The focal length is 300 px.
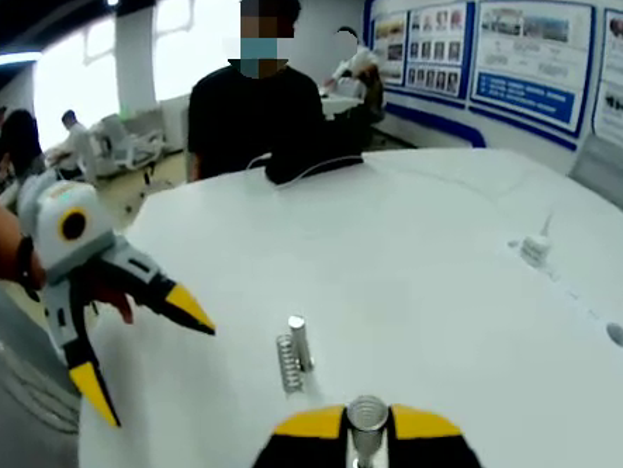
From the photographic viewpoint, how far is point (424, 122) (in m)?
3.132

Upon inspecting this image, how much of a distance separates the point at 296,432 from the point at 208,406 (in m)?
0.177

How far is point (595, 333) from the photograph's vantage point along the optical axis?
0.670ft

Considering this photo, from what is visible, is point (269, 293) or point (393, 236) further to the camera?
point (393, 236)

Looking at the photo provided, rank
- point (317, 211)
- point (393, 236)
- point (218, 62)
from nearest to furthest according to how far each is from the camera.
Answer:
point (393, 236) → point (317, 211) → point (218, 62)

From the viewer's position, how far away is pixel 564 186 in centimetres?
60.4

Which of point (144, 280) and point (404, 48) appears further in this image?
point (404, 48)

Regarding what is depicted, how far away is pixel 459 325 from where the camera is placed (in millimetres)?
255

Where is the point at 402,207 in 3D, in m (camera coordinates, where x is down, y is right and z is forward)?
(-0.047, 0.152, 0.478)

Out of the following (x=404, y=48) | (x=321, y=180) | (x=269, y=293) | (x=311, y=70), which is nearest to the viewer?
(x=269, y=293)

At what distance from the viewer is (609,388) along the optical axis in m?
0.144

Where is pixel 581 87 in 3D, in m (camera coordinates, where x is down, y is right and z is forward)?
(-1.094, 1.708, 1.172)

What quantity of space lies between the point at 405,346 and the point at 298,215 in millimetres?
285

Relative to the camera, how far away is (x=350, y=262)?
0.360 m

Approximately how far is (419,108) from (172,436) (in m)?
3.656

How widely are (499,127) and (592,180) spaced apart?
3.702 ft

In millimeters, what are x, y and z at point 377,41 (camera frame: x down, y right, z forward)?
(-2878, 804, 3617)

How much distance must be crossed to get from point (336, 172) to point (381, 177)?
100 mm

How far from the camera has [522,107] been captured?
1.753 metres

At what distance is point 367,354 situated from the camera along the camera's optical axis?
0.791 feet

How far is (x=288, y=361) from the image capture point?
0.782ft

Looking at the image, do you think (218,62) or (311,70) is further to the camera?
(311,70)

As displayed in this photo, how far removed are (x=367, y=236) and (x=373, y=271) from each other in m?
0.078
